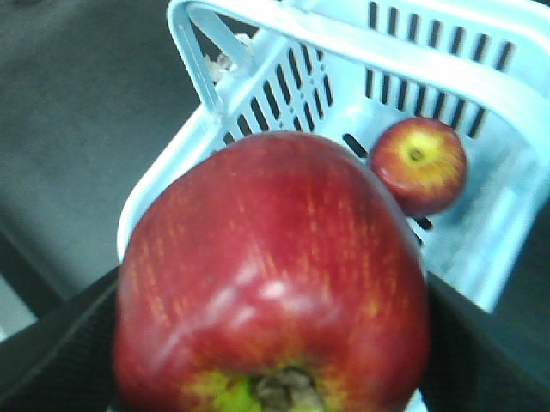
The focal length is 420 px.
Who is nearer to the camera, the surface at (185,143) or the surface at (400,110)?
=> the surface at (185,143)
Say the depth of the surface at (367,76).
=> about 0.382 metres
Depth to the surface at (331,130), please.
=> about 0.412 metres
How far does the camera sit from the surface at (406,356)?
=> about 0.078 metres
